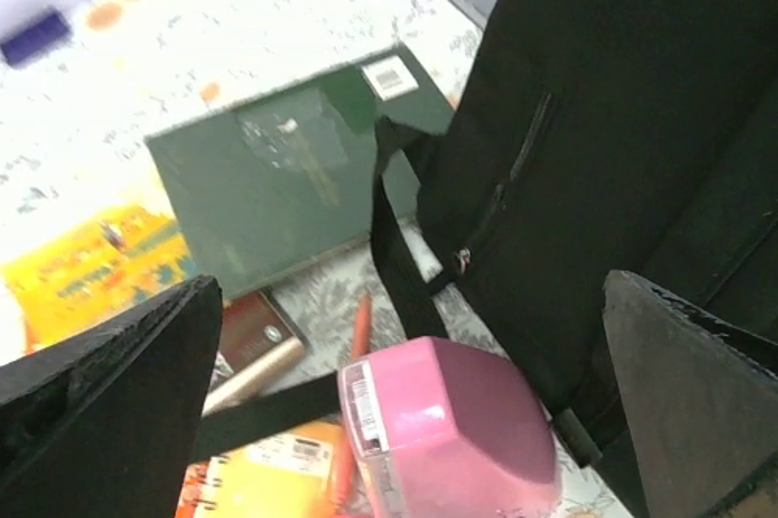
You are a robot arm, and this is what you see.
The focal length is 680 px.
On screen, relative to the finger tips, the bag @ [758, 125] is higher.
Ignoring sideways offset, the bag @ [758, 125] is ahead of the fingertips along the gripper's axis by 6 centimetres.
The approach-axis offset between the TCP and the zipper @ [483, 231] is 14 centimetres.
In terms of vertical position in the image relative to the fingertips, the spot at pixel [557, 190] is further up.
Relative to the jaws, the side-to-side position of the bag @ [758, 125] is 10 centimetres to the right.
